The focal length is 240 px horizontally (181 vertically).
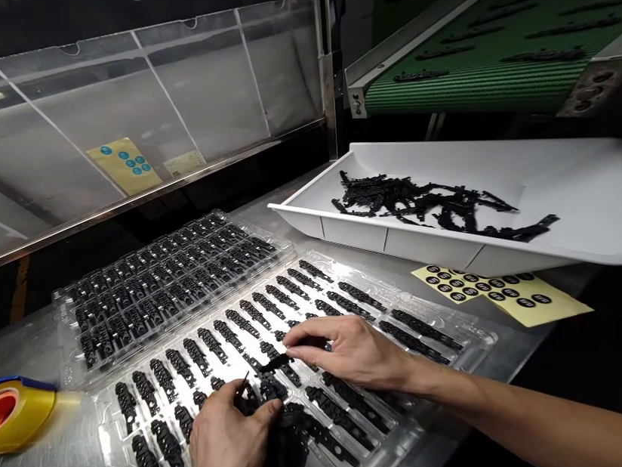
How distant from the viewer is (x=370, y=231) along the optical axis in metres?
0.447

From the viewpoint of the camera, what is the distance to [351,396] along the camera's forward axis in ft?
0.911

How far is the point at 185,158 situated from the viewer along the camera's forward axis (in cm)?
53.7

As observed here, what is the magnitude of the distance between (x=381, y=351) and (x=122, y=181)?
0.605 metres

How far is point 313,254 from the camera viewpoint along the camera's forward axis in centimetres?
49.2

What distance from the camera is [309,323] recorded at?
9.57 inches

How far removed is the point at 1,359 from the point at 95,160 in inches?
23.06

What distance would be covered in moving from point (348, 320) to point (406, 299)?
0.191 metres

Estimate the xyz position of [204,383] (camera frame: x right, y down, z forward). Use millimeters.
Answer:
(-150, 285, 291)

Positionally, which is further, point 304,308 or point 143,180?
point 143,180

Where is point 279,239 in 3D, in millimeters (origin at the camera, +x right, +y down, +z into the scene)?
(-69, 18, 505)

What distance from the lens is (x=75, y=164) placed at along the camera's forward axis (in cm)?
40.4

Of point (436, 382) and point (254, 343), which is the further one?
point (254, 343)

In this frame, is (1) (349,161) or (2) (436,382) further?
(1) (349,161)

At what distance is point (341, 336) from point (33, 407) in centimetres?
47.8

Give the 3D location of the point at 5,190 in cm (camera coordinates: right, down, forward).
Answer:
(-54.0, -10.5, 33.4)

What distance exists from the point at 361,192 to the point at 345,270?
292 millimetres

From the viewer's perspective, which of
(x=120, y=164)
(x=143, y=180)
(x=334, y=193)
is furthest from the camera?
(x=334, y=193)

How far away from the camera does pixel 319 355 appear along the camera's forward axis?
23.3 cm

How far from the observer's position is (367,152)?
733 millimetres

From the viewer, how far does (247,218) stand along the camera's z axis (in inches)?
25.61

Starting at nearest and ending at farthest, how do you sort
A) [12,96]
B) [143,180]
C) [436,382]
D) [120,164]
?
[436,382] < [12,96] < [120,164] < [143,180]

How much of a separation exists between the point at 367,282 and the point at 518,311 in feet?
0.635
